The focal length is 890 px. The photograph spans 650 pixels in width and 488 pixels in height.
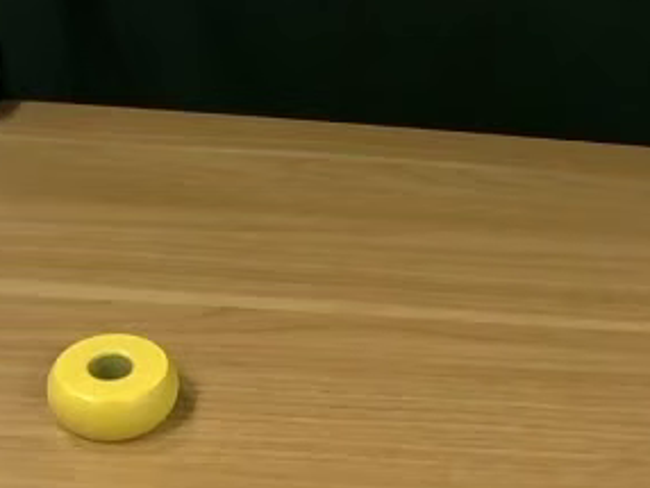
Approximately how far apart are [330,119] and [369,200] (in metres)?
0.216

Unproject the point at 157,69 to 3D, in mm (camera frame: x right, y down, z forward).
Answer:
(-132, -136, 713)

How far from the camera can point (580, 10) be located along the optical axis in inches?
26.20

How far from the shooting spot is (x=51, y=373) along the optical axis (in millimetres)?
329

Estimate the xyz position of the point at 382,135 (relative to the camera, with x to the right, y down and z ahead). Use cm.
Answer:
(3.9, -7.2, 60.5)

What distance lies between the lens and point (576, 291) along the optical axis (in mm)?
445

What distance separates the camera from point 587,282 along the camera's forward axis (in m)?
0.455

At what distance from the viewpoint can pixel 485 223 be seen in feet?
1.653

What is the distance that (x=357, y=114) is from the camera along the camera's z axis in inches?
28.11

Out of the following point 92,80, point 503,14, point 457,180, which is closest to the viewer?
point 457,180

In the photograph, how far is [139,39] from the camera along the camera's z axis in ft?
2.313

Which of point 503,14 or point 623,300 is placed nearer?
point 623,300

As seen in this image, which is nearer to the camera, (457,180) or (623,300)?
(623,300)

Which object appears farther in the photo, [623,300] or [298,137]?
[298,137]

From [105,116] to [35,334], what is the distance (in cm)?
25.0

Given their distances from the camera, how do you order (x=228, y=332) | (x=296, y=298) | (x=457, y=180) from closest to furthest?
(x=228, y=332), (x=296, y=298), (x=457, y=180)

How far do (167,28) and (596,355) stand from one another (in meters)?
0.445

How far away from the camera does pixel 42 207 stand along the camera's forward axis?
0.481 metres

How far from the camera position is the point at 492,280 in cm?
44.8

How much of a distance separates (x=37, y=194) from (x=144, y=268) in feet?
0.332

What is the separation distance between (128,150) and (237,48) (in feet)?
0.605

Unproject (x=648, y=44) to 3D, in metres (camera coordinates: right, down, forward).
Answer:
(0.238, -0.146, 0.670)

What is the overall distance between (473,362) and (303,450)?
0.097 m
